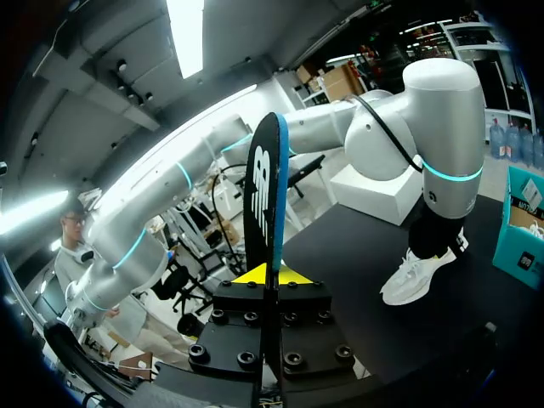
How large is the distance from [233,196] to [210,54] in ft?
10.629

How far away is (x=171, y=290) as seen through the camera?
70.56 inches

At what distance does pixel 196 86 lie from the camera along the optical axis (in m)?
3.779

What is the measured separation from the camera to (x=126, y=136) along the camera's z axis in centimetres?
341.3

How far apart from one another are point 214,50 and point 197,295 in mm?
4478

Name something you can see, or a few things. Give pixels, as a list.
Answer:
- ceiling strip light [185, 35]
- insole [265, 195]

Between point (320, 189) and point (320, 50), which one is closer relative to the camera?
point (320, 189)

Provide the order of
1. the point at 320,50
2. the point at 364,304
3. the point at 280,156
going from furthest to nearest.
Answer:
the point at 320,50 > the point at 364,304 > the point at 280,156

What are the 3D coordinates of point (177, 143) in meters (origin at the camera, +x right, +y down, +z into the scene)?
(-2.536, -1.512, 4.096)

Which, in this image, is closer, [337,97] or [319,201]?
[319,201]

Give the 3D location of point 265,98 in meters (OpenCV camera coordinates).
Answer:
(-0.221, -2.875, 4.479)

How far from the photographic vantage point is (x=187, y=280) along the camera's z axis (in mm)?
1867

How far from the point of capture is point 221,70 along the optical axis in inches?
146.85

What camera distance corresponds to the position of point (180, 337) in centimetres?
100.0

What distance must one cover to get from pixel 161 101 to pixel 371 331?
503.7 cm

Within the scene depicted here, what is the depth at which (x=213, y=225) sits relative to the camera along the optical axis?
395.8 cm

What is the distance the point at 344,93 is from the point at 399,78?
1422 mm

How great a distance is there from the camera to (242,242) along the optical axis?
2673mm
